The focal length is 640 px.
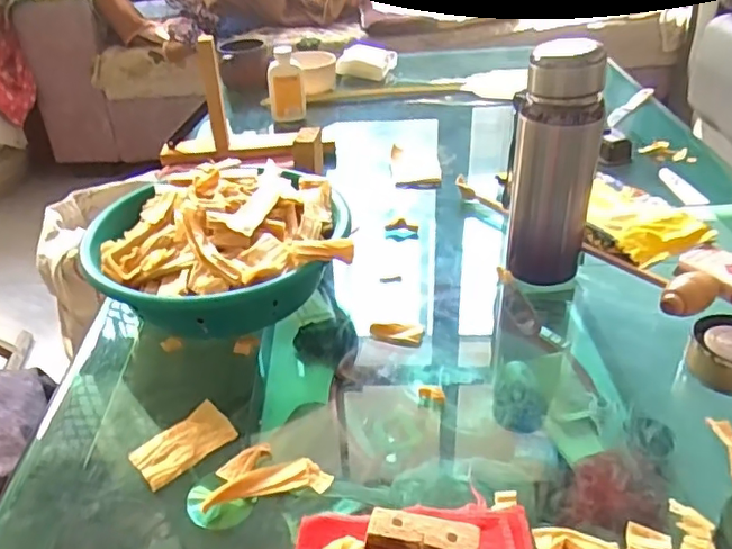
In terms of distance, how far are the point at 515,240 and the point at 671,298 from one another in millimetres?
153

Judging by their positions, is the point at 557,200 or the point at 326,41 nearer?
the point at 557,200

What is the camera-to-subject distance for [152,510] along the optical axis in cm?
46.6

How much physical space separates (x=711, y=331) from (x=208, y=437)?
426 millimetres

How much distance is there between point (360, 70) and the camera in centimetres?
122.3

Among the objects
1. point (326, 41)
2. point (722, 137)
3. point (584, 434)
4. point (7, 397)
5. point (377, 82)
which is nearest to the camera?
point (7, 397)

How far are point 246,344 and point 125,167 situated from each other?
1652 mm

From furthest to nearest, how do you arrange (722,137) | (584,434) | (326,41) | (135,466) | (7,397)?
(326,41), (722,137), (584,434), (7,397), (135,466)

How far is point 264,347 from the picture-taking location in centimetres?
99.5

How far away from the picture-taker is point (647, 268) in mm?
659

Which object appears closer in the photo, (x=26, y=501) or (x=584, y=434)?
(x=26, y=501)

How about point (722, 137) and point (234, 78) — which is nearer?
point (234, 78)

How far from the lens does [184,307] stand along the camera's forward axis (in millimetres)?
563

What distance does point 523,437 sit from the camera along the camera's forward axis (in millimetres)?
787

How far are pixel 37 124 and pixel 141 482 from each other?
1884 mm

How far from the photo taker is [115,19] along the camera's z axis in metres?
1.863

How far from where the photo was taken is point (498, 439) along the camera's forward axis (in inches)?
30.37

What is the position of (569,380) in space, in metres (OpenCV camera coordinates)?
(0.263, 0.138, 0.858)

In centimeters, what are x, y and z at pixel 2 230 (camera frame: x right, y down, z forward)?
(-110.9, -13.6, 188.9)

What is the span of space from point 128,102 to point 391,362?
137.9cm

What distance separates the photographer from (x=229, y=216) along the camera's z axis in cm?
60.9

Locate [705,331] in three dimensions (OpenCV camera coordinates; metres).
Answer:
(0.283, 0.048, 0.561)

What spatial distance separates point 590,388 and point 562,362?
5.6 cm
